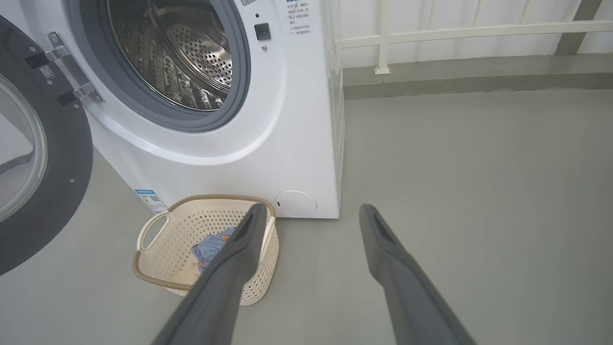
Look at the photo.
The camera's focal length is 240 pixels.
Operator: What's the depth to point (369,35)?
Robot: 103.3 cm
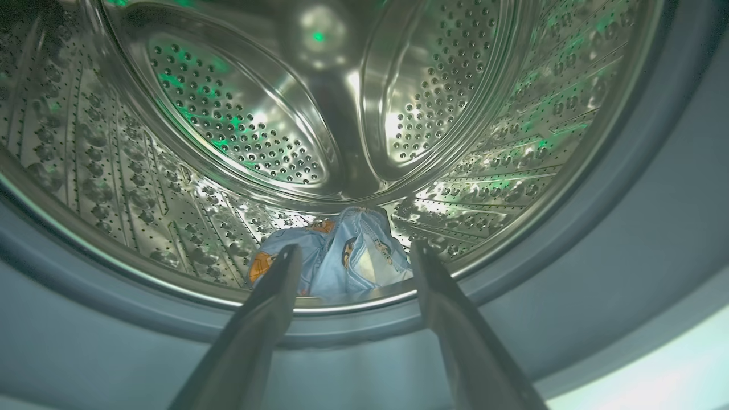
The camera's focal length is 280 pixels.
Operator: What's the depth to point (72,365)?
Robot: 11.0 cm
